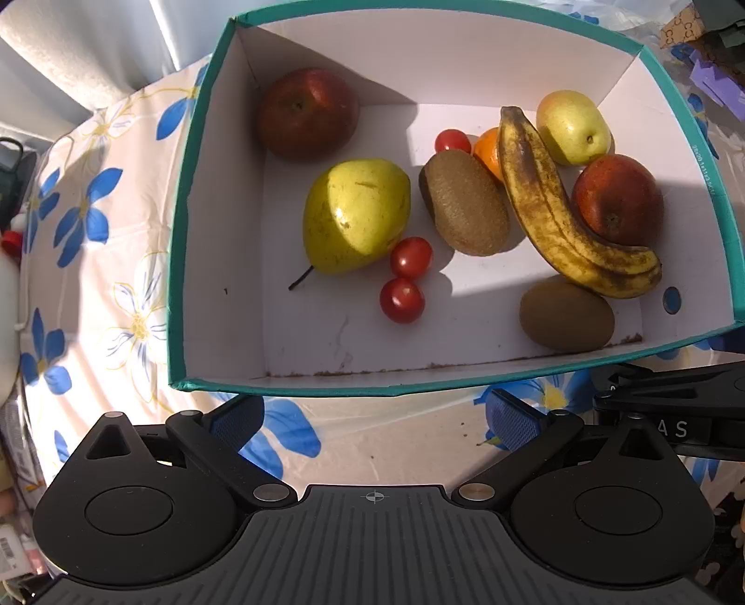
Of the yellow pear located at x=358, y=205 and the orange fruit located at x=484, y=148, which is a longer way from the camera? the orange fruit
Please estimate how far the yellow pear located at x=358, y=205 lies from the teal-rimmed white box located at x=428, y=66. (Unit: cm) 12.9 centimeters
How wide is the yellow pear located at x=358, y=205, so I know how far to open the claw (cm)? 5.7 centimeters
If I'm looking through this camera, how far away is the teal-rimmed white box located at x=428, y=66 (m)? 0.198 meters
